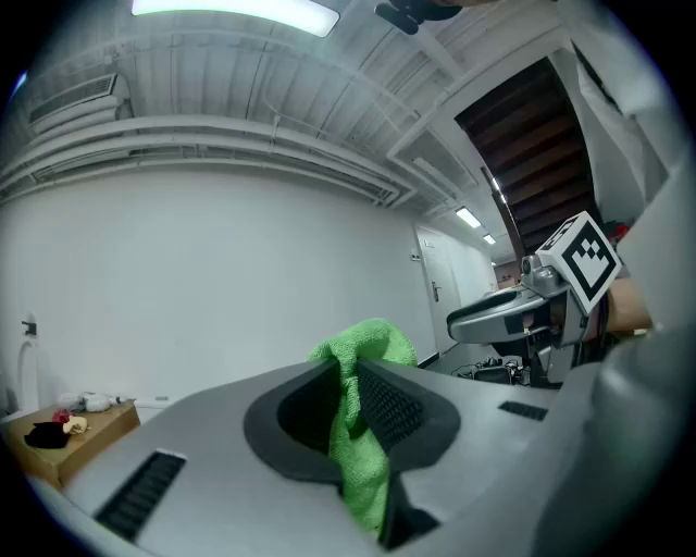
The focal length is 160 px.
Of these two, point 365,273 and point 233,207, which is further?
point 365,273

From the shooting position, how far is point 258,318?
1089 mm

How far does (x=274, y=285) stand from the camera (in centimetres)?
120.7

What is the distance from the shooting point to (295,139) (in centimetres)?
108.6

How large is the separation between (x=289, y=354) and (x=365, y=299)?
86.1 cm

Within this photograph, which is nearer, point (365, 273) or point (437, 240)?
point (365, 273)

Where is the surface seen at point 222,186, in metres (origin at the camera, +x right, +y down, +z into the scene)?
(-1.104, -0.809, 1.128)

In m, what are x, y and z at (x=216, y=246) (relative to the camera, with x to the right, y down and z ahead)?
(-0.984, -0.241, 1.034)

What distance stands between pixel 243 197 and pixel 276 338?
4.026ft

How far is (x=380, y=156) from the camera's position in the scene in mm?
1692

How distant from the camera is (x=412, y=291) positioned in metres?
2.028

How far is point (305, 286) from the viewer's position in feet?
4.372

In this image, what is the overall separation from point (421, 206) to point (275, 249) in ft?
7.931

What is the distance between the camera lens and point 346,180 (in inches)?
67.65

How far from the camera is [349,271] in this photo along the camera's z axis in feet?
5.239

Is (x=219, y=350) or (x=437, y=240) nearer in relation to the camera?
(x=219, y=350)

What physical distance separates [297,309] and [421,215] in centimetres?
258.6

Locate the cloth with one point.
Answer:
[367, 463]
